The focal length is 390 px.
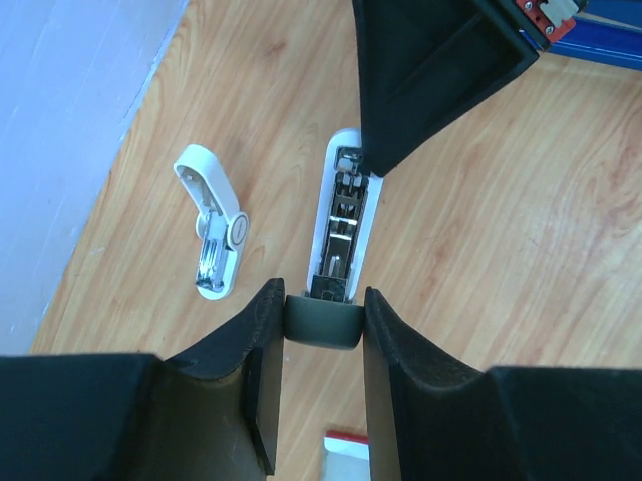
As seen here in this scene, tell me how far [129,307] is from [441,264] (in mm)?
239

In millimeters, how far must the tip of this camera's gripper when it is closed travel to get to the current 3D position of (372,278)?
117

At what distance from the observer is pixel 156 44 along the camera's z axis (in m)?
0.304

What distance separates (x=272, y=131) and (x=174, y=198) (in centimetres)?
9.3

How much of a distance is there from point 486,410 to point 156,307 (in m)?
0.308

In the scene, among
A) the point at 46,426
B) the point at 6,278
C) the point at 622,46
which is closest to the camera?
the point at 46,426

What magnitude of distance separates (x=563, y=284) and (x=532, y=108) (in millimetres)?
110

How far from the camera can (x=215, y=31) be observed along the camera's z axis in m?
0.301

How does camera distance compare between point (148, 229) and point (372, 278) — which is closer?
point (372, 278)

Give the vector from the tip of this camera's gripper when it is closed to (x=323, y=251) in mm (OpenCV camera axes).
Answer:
(-1, -16, 6)

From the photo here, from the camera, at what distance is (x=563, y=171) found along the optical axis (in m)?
0.237

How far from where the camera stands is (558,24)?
0.375 ft

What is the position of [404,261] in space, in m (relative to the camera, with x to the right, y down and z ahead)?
(0.051, 0.011, 0.258)

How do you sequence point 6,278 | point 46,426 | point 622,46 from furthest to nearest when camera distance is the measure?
point 6,278 → point 622,46 → point 46,426

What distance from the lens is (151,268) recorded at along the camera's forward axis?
304mm

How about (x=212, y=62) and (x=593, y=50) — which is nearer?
(x=593, y=50)

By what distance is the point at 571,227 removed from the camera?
23.4cm

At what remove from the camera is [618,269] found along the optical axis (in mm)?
227

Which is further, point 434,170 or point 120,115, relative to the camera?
point 120,115

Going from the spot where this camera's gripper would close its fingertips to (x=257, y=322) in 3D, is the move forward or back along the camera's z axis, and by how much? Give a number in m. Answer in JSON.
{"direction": "back", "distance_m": 0.048}

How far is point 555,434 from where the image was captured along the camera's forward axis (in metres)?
0.030

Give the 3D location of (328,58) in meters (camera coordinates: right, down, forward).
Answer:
(0.001, -0.132, 0.277)

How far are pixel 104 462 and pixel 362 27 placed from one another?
147 mm

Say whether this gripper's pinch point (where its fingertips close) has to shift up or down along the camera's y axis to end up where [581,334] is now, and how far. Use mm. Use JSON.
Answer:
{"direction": "down", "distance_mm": 35}

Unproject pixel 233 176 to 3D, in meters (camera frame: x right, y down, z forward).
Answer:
(-0.070, -0.050, 0.291)

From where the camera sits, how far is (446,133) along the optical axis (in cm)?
25.5

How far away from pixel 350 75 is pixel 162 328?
23.4cm
